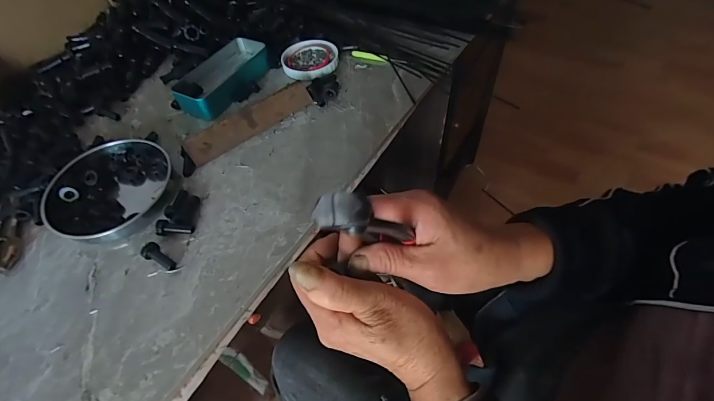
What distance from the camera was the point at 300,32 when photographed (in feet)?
2.055

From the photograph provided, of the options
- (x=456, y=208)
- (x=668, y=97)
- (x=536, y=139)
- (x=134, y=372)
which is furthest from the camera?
(x=668, y=97)

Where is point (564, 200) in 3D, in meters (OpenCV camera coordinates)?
(0.807, -0.001, 1.411)

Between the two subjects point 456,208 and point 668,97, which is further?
point 668,97

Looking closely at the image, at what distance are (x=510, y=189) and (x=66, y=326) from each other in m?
1.396

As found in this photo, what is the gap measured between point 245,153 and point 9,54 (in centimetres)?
50.2

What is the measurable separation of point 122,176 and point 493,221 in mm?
1159

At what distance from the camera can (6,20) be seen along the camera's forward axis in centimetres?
59.5

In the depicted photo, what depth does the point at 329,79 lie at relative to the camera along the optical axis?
547 millimetres

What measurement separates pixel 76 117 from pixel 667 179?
5.998ft

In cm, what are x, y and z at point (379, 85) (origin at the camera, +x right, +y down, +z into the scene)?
(3.4, -17.0, 53.8)

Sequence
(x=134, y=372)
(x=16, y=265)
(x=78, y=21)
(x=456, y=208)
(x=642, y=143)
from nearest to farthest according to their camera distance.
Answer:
(x=134, y=372), (x=16, y=265), (x=78, y=21), (x=456, y=208), (x=642, y=143)

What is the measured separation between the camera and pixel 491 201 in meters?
1.379

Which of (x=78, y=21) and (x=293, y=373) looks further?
(x=78, y=21)

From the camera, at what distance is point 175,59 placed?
59.5 centimetres

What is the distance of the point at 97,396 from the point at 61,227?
0.191 meters

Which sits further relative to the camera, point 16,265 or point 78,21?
point 78,21

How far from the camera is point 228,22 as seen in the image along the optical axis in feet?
2.129

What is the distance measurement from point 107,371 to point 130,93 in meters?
0.439

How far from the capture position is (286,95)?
0.511 meters

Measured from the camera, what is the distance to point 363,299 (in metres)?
0.233

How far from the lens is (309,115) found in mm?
512

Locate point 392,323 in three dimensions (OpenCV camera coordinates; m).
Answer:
(0.023, 0.079, 0.233)
